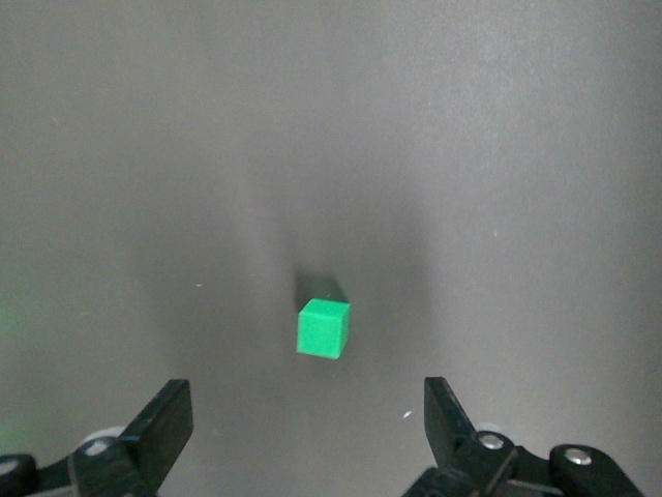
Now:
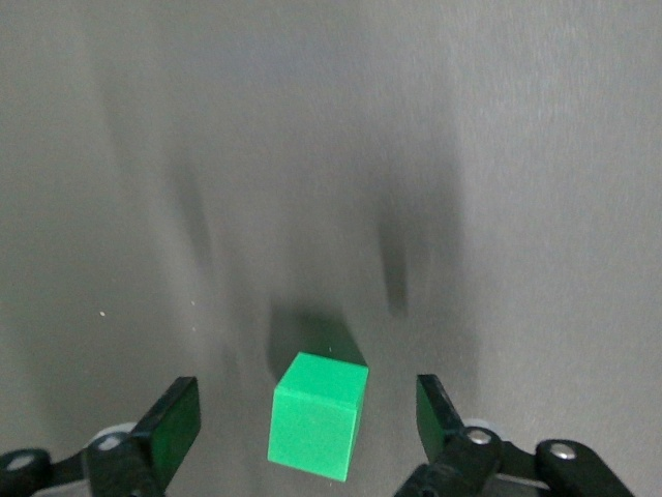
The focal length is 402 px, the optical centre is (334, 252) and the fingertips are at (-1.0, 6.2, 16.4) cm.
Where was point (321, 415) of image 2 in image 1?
[323, 323]
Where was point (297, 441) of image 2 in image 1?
[312, 337]
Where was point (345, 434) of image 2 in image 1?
[336, 332]
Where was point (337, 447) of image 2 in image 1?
[333, 338]
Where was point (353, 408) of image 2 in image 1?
[339, 319]
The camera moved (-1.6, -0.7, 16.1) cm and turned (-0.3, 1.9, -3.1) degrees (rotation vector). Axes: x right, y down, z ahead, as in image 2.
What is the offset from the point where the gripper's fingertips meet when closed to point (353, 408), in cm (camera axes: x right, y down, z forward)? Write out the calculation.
Same point in image 1: (339, 319)
Lens distortion: small
With the camera's turn undone = (339, 319) rotated by (0.3, -1.9, 3.1) degrees = (322, 317)
Shift in y = 317 - 408 = -91 px
Pixels from centre = 317 - 252 = 65 px
Depth = (focal length · move down - pixels from centre · move ahead) / shift = (402 · (-0.7) - 65 · 16.1) / (-91) = (-281.4 - 1046.5) / (-91) = -1327.9 / (-91) = 14.6 cm
Right of the camera = (x - centre x) · depth / focal length = (353 - 334) · 14.6 / 402 = 0.7 cm
Down from the camera = (y - centre y) · depth / focal length = (408 - 252) · 14.6 / 402 = 5.7 cm
From the fingertips = (right, down, depth) - fingertips = (0.7, 5.7, 14.6) - (-1.0, 6.2, 16.4) = (1.7, -0.5, -1.8) cm
Between the fingers? yes
